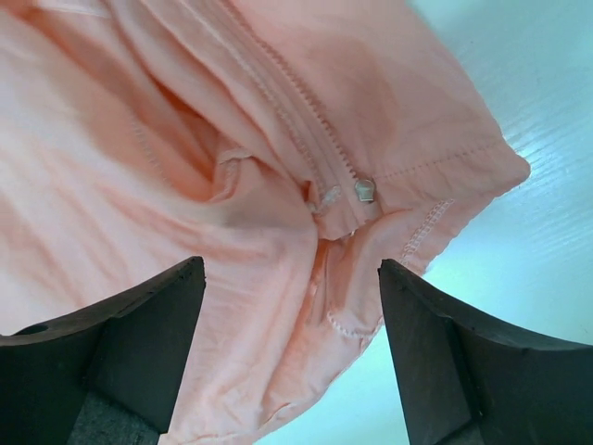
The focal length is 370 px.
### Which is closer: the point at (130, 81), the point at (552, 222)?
The point at (130, 81).

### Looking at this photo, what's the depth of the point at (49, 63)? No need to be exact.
0.14m.

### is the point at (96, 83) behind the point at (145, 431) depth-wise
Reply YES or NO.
YES.

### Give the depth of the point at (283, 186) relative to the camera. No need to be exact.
0.17m.

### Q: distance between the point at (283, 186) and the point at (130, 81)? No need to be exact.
0.08m.

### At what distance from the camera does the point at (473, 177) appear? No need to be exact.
0.15m.

